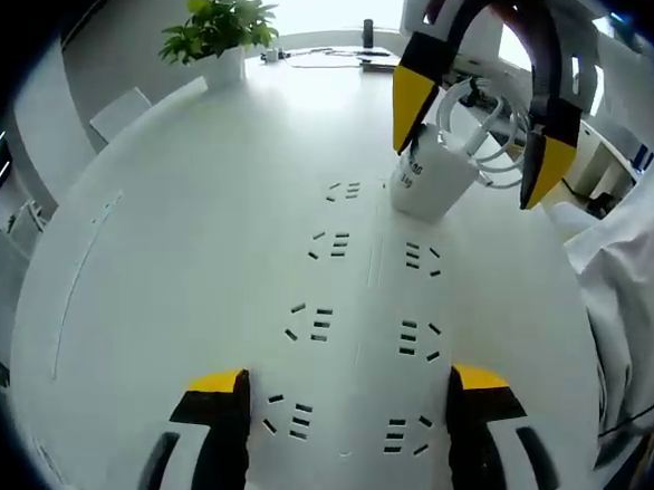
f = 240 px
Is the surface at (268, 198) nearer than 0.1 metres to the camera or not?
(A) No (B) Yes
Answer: A
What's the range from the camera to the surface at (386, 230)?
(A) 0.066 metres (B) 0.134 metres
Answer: B
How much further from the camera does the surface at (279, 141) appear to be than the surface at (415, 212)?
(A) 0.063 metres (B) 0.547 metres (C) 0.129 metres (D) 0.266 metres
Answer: C
